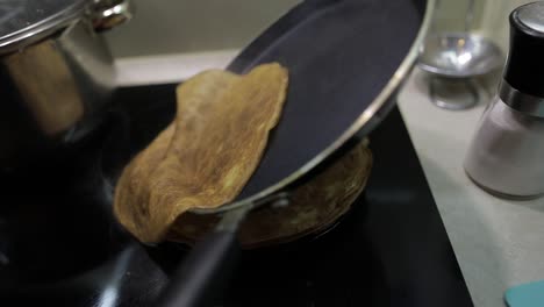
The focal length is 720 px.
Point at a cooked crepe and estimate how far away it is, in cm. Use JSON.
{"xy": [301, 207], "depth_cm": 65.4}
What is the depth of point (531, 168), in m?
0.680
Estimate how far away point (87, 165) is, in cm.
79.8
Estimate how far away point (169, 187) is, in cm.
67.0
